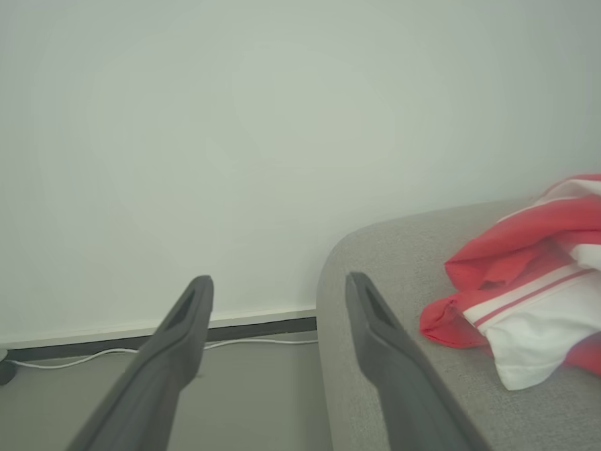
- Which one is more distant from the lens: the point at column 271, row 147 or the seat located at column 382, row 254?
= point at column 271, row 147
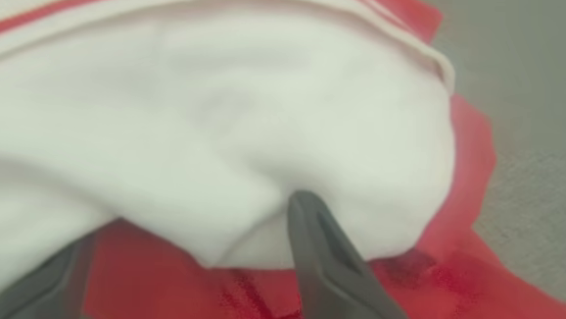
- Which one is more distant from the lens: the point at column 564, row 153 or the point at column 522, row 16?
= point at column 522, row 16
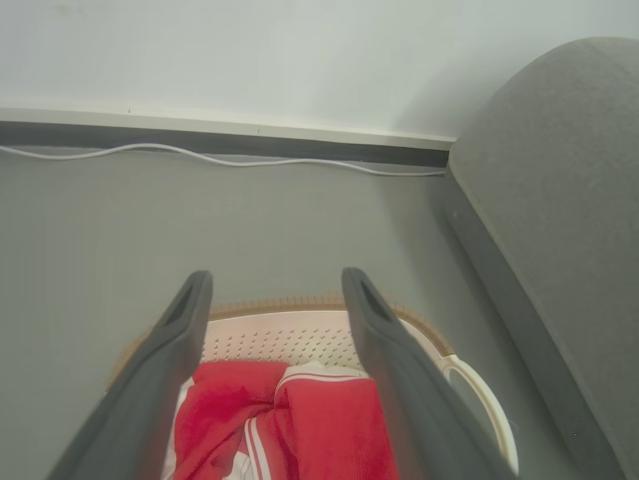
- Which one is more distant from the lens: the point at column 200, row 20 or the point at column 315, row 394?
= point at column 200, row 20
